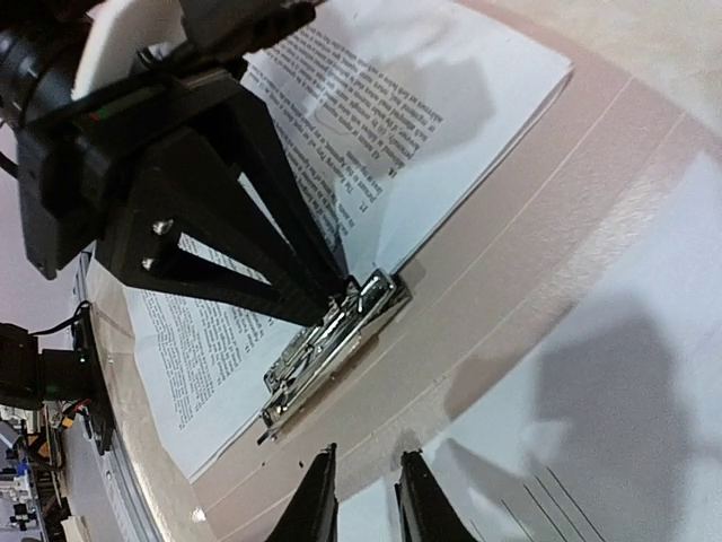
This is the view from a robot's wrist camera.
Q: How far away does the spot at 601,313 sit from the point where this was shot?
A: Around 93 millimeters.
Q: What's the distance from my viewpoint to the spot at 474,410?
A: Around 113 millimeters.
Q: camera distance: the spot at 285,351 less than the spot at 537,40?
A: No.
Q: Work out how far the spot at 399,306 is from the camera's viewpoint.
A: Around 135 millimeters.
Q: Camera-to-spot at 161,110 range?
A: Around 96 millimeters.
Q: Camera-to-spot at 558,229 range?
A: Around 105 millimeters.
Q: How far off is the spot at 601,313 from the spot at 285,351?
A: Around 127 millimeters.
